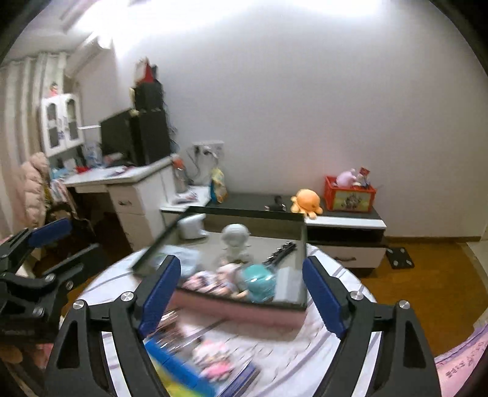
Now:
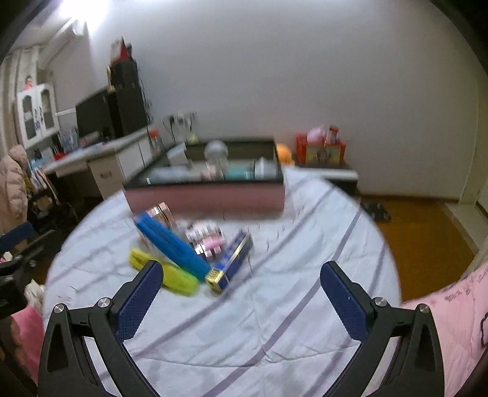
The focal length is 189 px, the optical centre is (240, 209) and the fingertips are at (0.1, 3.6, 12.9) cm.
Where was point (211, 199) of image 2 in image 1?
[225, 311]
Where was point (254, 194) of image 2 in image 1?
[270, 316]
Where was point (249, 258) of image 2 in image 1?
[254, 384]
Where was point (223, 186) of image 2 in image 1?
[237, 304]
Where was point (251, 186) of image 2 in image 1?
[267, 309]
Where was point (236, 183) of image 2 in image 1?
[251, 304]
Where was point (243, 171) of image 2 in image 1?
[263, 274]
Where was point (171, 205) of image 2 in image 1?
[182, 306]
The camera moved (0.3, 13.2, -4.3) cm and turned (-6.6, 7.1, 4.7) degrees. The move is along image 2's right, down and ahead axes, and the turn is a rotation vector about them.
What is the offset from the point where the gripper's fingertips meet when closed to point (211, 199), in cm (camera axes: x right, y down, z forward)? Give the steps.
In image 1: (225, 311)
Lens distortion: too large to triangulate
Depth by eye ≈ 28.2 cm
Right of the camera = (x - centre x) × depth / focal length = (211 - 240) × 28.2 / 189 = -4.3 cm
Down from the camera = (y - centre y) × depth / focal length = (199 - 209) × 28.2 / 189 = -1.5 cm
From the fingertips = (right, down, depth) - fingertips = (-4.3, -1.5, 28.2) - (0.1, 3.6, 12.9) = (-4.4, -5.1, 15.3) cm
If I closed now, would that point be between the fingertips? no
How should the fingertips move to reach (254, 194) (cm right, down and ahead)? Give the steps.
In image 1: (270, 316)
Lens distortion: too large to triangulate
Depth by eye ≈ 27.0 cm
Right of the camera = (x - centre x) × depth / focal length = (254 - 240) × 27.0 / 189 = 2.0 cm
Down from the camera = (y - centre y) × depth / focal length = (194 - 209) × 27.0 / 189 = -2.1 cm
From the fingertips = (right, down, depth) - fingertips = (2.0, -2.1, 27.0) - (0.1, 3.6, 12.9) = (1.9, -5.7, 14.1) cm
If I closed now, would that point be between the fingertips? no
